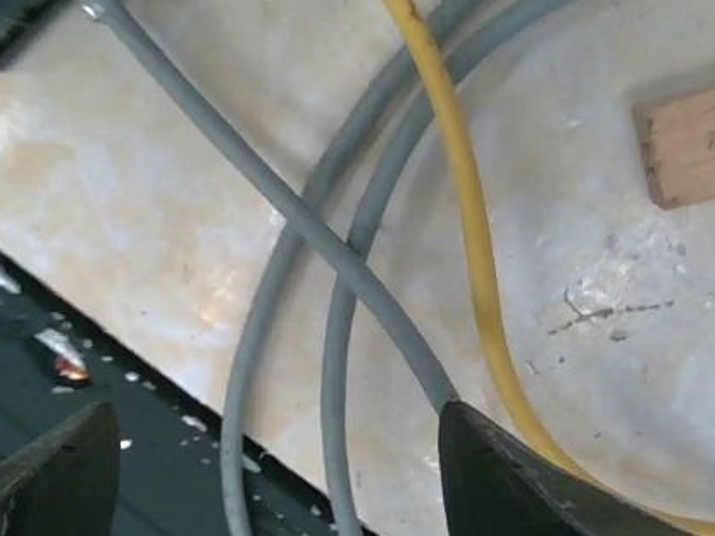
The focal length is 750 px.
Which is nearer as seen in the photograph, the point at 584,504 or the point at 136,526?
the point at 584,504

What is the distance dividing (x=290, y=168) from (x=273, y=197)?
1.6 centimetres

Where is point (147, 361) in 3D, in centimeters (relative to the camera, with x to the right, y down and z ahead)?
(-6.5, 2.9, 22.5)

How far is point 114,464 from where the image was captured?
0.440 ft

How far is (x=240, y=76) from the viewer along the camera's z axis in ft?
0.66

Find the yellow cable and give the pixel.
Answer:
(466, 168)

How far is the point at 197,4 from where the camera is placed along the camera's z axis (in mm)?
198

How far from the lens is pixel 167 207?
0.21m

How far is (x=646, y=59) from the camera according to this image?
0.619ft

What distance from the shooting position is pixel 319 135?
20.3 cm

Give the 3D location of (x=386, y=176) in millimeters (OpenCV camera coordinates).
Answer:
(7, -23, 195)

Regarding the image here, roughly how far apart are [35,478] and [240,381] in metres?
0.12

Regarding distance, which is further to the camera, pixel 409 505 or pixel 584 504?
pixel 409 505

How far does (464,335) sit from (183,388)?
87 mm

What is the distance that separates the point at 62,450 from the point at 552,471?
0.231 ft

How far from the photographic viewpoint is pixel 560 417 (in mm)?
213

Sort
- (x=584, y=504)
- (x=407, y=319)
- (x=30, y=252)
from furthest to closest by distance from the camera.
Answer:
(x=30, y=252) → (x=407, y=319) → (x=584, y=504)

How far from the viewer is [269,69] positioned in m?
0.20
